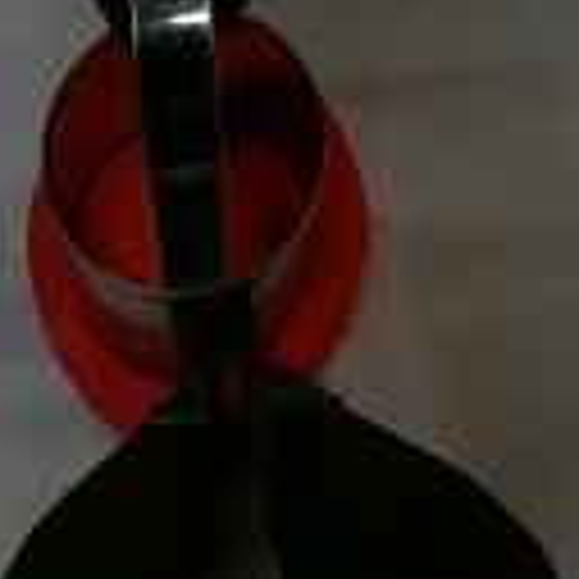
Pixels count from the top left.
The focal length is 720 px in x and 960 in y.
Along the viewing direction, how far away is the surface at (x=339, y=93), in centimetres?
~19.3 cm
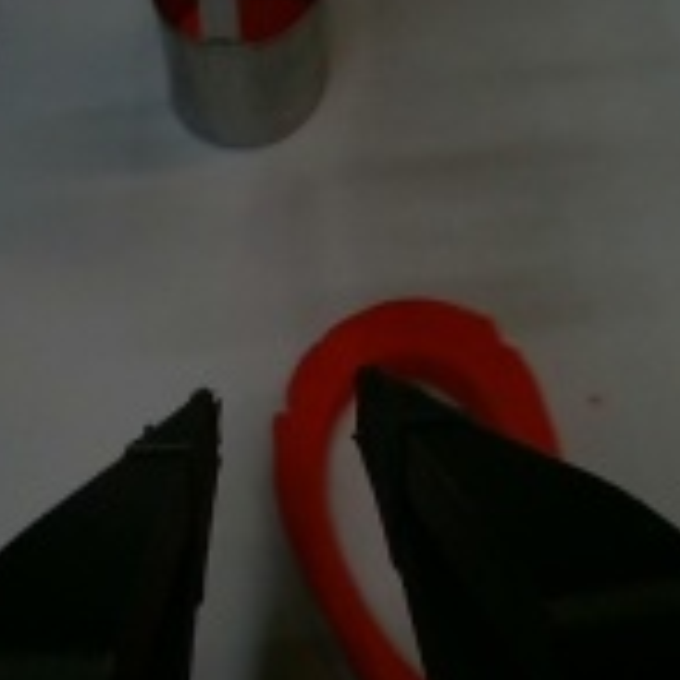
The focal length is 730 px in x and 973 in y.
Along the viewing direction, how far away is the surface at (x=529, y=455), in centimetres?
~10.5 cm
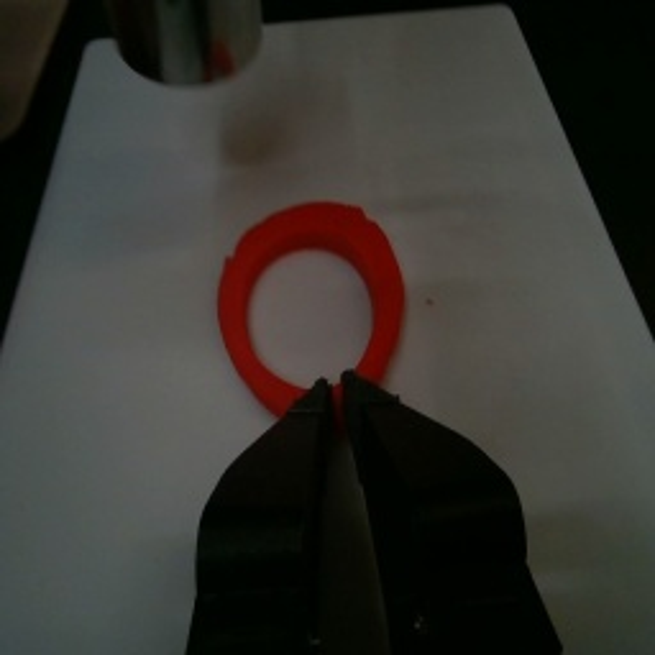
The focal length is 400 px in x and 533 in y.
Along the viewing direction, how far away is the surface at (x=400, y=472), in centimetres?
~8.2 cm
